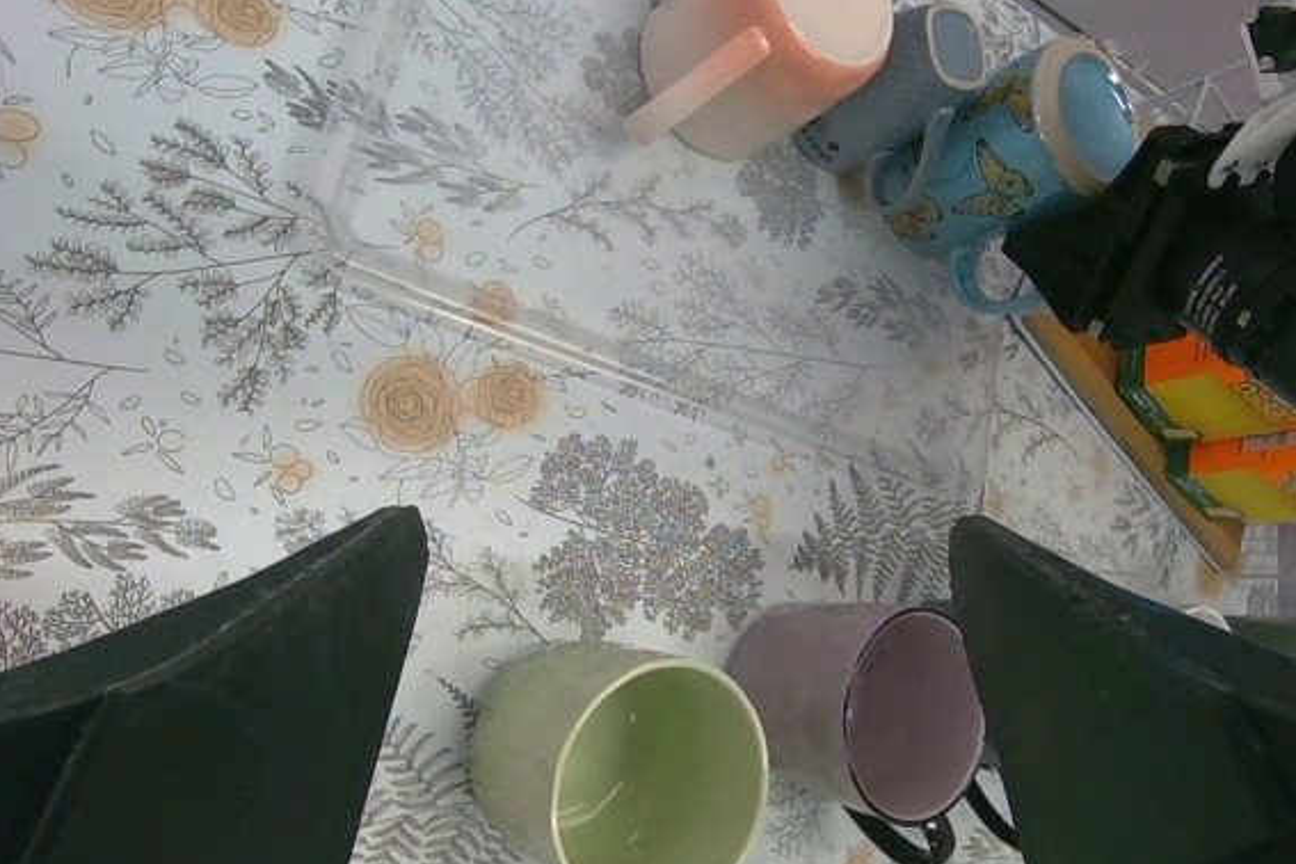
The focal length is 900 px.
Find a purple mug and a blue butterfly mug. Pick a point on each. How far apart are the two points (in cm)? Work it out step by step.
Purple mug: at (897, 691), depth ≈ 43.1 cm
Blue butterfly mug: at (1043, 136), depth ≈ 41.7 cm
Offset across the image ≈ 27.2 cm
Depth offset = 43.1 - 41.7 = 1.4 cm
Straight-line distance = √(offset across the image² + depth offset²) = √(27.2² + 1.4²) = 27.2 cm
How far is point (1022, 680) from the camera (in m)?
0.117
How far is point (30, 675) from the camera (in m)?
0.080
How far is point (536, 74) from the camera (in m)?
0.400
